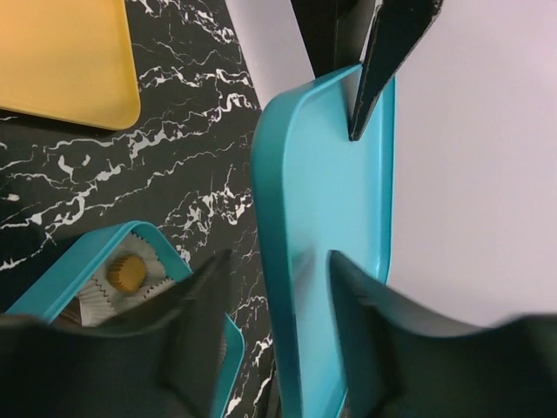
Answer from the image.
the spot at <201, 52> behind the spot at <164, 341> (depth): 41.4 centimeters
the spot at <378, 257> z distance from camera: 28.6 centimeters
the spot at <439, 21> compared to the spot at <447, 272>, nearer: the spot at <439, 21>
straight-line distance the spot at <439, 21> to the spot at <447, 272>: 42.9 centimeters
